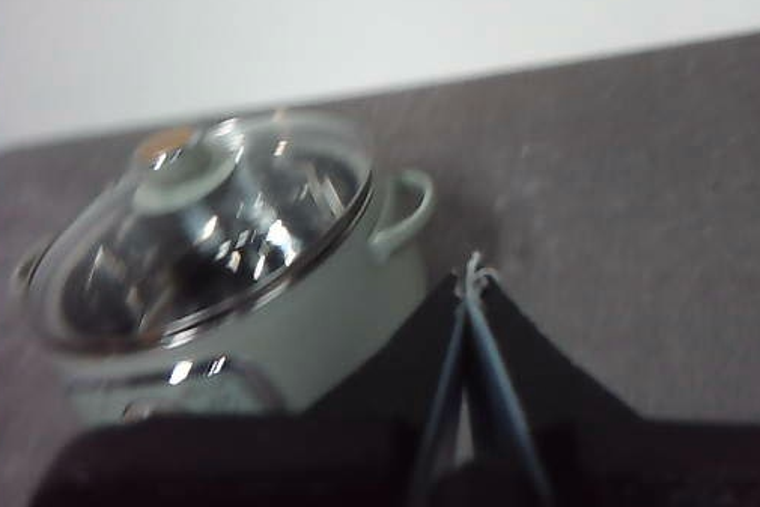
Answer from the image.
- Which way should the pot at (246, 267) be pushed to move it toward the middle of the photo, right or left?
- Right.
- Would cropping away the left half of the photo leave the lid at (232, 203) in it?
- No.
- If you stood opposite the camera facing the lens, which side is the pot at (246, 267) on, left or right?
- Right.
